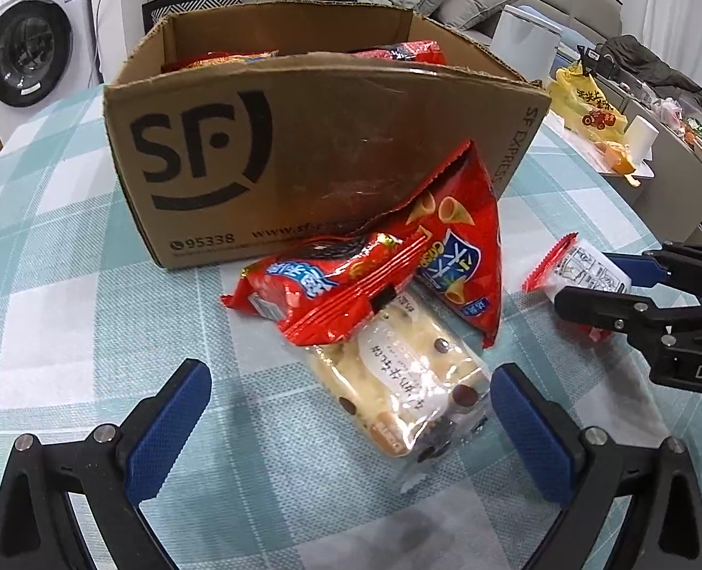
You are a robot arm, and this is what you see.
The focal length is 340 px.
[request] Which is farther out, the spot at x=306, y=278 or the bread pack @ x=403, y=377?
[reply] The bread pack @ x=403, y=377.
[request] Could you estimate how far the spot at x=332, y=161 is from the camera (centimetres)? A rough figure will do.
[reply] Around 16 cm.
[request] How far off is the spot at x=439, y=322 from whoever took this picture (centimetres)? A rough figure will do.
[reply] Around 18 cm.
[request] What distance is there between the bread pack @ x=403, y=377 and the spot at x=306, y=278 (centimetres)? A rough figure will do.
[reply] Around 7 cm.
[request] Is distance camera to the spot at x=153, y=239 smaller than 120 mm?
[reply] No.
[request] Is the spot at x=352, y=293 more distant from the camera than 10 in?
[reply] No.
